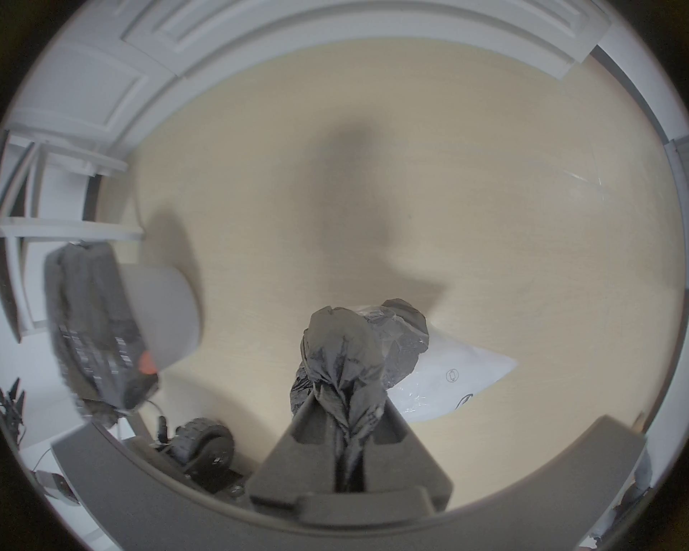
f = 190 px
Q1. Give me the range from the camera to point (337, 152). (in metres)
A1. approx. 0.205 metres

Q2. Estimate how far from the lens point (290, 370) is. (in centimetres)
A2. approx. 23.9 centimetres

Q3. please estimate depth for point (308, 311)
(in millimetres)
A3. approx. 226 millimetres

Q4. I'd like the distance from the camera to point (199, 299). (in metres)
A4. approx. 0.264 metres

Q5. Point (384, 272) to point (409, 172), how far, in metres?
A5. approx. 0.120 metres

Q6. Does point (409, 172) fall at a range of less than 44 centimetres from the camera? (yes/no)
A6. yes

